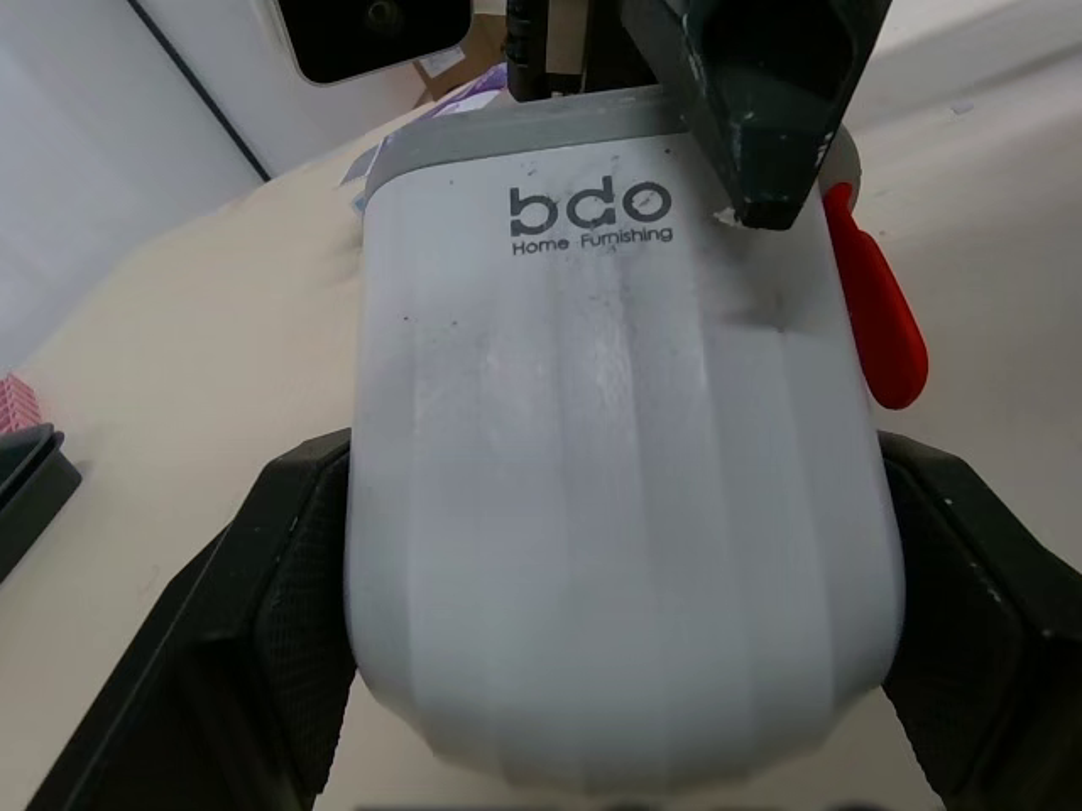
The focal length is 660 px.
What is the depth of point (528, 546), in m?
0.065
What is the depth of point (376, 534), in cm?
6.9
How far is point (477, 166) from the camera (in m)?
0.082
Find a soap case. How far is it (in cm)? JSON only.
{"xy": [616, 490], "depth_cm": 6.5}
